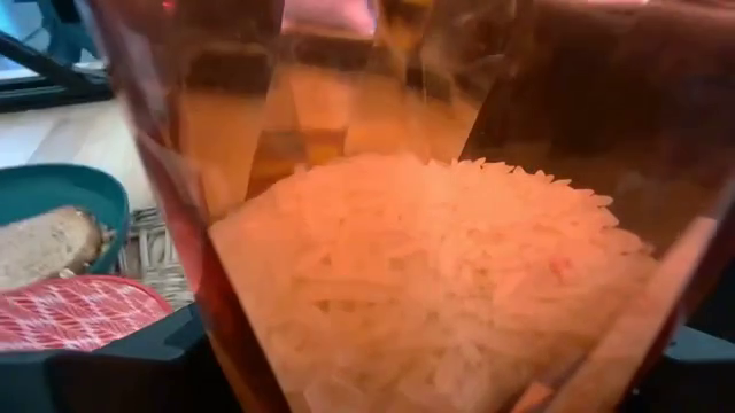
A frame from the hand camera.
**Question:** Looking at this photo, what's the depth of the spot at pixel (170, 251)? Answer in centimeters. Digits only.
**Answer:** 27.0

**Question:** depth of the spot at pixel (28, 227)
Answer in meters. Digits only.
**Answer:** 0.259

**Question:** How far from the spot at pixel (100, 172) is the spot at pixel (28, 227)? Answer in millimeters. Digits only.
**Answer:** 58

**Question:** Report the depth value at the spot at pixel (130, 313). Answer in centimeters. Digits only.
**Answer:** 16.8

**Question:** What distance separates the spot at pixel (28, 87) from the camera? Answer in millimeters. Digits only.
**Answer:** 484

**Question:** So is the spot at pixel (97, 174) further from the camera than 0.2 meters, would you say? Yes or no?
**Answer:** Yes.

